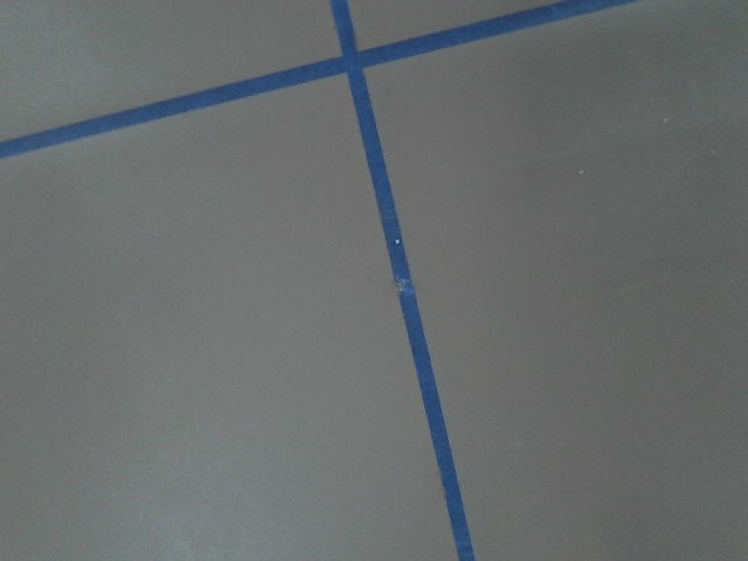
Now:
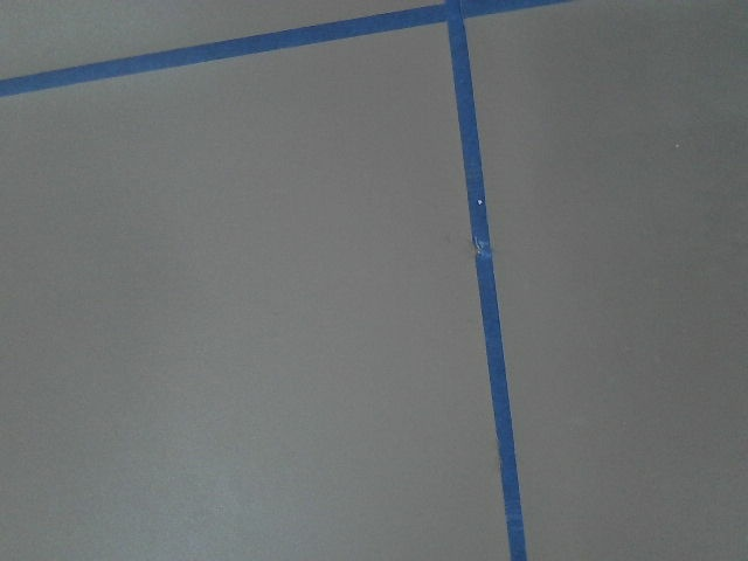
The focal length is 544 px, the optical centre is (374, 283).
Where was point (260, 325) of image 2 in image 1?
[197, 380]
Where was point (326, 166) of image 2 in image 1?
[245, 220]
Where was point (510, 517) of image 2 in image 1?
[459, 543]
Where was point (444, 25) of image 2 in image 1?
[344, 76]
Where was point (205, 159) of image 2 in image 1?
[126, 224]
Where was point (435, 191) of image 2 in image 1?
[353, 235]
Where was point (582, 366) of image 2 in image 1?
[512, 390]
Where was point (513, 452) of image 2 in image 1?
[456, 480]
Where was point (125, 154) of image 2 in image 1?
[48, 226]
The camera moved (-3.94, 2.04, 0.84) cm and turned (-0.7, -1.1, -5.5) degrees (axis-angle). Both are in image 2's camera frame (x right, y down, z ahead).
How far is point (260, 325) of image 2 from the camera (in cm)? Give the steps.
Match in image 1: (197, 380)
Lens distortion: small
With the camera's turn undone = (197, 380) rotated by (0.7, 1.1, 5.5) degrees = (201, 356)
Shift in x = 201 − 260 = -59 px
Pixels from centre = 201 − 374 = -173 px
Depth = (focal length × move right − pixels from centre × move ahead) ÷ shift = (544 × (-3.94) − (-173) × 0.84) ÷ (-59) = (-2143.36 − (-145.32)) ÷ (-59) = -1998.04 ÷ (-59) = 33.9 cm
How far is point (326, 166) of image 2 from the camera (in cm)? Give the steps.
Match in image 1: (245, 220)
Lens distortion: small
With the camera's turn undone = (245, 220) rotated by (0.7, 1.1, 5.5) degrees = (263, 202)
Shift in x = 263 − 326 = -63 px
Pixels from centre = 263 − 374 = -111 px
Depth = (focal length × move right − pixels from centre × move ahead) ÷ shift = (544 × (-3.94) − (-111) × 0.84) ÷ (-63) = (-2143.36 − (-93.24)) ÷ (-63) = -2050.12 ÷ (-63) = 32.5 cm
